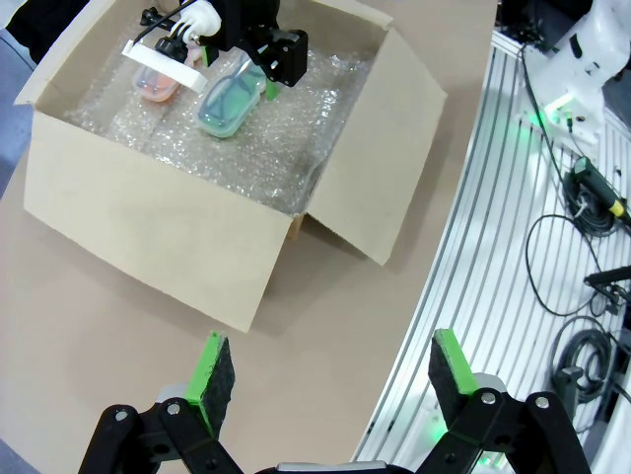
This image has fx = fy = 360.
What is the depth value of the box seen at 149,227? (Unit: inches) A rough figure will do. ~13 inches
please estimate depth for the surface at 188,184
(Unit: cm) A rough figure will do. ~31 centimeters
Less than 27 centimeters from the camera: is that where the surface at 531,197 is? no
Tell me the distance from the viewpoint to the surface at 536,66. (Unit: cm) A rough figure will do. ~65 centimeters
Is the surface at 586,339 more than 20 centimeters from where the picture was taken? yes
